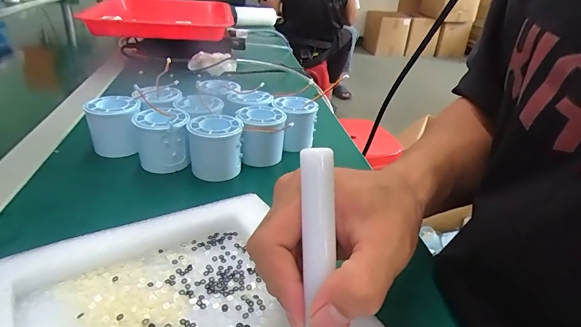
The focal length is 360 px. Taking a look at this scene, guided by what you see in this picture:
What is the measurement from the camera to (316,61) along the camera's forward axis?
1.807m

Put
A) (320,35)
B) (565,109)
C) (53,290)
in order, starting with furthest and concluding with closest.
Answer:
(320,35), (53,290), (565,109)

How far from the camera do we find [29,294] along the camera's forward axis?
217 millimetres

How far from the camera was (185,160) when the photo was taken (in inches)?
14.92

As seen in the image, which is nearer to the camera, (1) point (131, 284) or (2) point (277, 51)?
(1) point (131, 284)

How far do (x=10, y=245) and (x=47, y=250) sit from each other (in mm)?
80

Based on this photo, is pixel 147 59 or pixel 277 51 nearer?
pixel 147 59

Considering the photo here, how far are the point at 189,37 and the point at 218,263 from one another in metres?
0.499

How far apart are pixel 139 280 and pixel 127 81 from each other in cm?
48.2

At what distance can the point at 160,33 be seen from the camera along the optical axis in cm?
63.3

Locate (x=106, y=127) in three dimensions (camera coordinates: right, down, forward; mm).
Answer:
(-200, -39, 397)

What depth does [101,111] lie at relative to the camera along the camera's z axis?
14.80 inches

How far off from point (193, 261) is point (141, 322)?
0.175 feet

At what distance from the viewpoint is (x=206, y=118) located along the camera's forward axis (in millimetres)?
378

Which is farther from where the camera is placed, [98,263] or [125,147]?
[125,147]

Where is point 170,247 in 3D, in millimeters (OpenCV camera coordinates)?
(-86, 60, 260)

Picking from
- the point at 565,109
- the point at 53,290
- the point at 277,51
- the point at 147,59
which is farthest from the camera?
the point at 277,51

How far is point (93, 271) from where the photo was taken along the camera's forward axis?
0.768 feet

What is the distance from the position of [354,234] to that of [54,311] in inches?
6.97

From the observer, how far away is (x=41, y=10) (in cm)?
135.9

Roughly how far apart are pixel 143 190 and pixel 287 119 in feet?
0.539

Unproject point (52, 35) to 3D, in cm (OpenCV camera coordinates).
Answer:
(-94.2, -50.9, 144.4)

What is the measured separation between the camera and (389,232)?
0.173 metres
